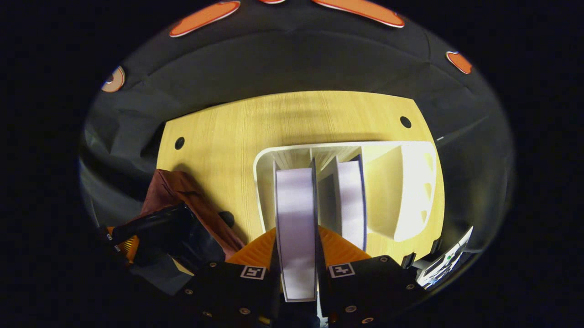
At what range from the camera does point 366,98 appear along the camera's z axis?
41.5cm

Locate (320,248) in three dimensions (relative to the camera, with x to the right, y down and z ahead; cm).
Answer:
(2.2, 7.2, 9.7)

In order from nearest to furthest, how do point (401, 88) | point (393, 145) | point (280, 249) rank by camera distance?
point (280, 249) < point (393, 145) < point (401, 88)

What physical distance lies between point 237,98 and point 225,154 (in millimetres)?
217

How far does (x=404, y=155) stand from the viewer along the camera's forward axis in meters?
0.192

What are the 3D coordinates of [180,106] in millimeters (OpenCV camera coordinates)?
(-384, -241, 346)

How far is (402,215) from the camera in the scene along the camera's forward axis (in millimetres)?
192

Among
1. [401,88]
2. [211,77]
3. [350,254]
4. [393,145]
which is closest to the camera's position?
[350,254]

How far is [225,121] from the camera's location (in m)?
0.422

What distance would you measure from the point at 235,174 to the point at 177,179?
17.5cm

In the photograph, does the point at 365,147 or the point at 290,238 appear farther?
the point at 365,147

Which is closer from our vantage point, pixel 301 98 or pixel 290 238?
pixel 290 238

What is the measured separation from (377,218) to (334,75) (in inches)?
16.61

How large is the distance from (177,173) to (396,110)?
0.777 meters

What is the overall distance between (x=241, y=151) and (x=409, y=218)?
45.0 cm

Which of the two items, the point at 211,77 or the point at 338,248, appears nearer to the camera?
the point at 338,248

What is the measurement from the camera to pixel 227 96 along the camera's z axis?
377mm

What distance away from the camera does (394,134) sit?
38.5cm

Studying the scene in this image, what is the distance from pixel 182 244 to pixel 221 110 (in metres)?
0.548

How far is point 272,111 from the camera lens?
0.420 metres

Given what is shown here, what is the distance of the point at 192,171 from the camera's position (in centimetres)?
39.8

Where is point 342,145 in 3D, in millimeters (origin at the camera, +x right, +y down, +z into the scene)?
(71, -36, 194)

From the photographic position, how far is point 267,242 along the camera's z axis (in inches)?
4.41
